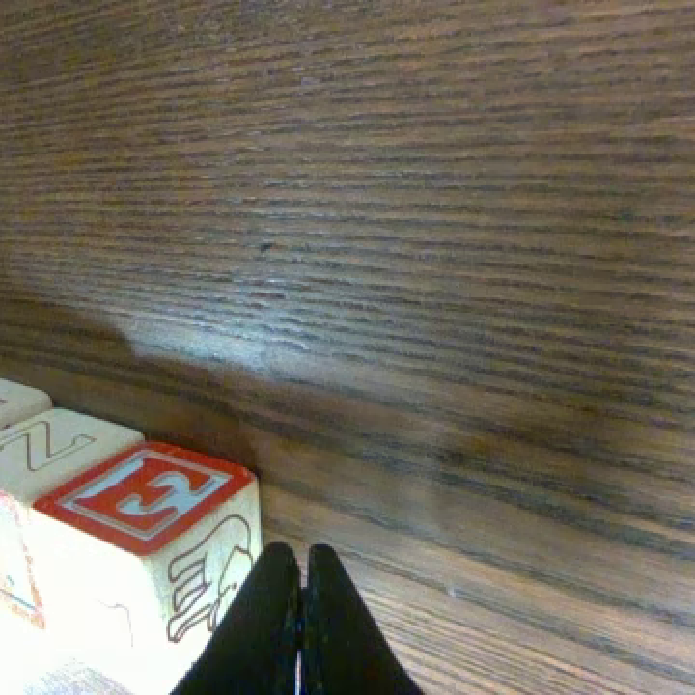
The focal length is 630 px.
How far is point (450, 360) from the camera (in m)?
0.091
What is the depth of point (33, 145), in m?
0.127
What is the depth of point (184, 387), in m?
0.123
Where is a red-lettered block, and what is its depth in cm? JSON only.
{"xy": [143, 531], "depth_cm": 10.1}
